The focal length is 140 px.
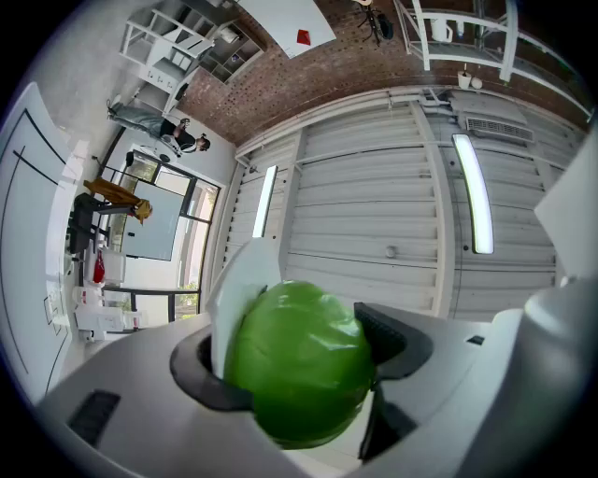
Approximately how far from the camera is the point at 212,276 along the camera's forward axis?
285.3 centimetres

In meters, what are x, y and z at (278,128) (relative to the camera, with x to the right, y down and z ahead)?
(-0.415, -2.123, 2.283)

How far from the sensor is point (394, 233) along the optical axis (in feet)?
4.515

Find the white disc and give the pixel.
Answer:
(238, 290)

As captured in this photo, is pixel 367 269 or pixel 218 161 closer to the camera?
pixel 367 269

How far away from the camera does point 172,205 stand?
6.302 ft

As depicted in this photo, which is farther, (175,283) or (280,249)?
(175,283)

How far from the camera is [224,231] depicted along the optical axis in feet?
10.046

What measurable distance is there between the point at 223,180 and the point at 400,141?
11.766ft

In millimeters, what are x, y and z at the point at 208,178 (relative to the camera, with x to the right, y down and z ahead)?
(-2104, -1386, 2769)

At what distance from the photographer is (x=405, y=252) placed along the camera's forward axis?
1.288m

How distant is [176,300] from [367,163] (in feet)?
14.532

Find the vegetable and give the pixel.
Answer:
(299, 369)

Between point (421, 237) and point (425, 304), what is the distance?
2.286 ft

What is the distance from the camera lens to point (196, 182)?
106.84 inches

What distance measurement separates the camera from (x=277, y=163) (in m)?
2.659

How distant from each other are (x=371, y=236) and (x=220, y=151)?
3.692 meters

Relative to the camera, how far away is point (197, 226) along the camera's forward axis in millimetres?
2871

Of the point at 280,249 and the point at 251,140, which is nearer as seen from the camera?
the point at 280,249
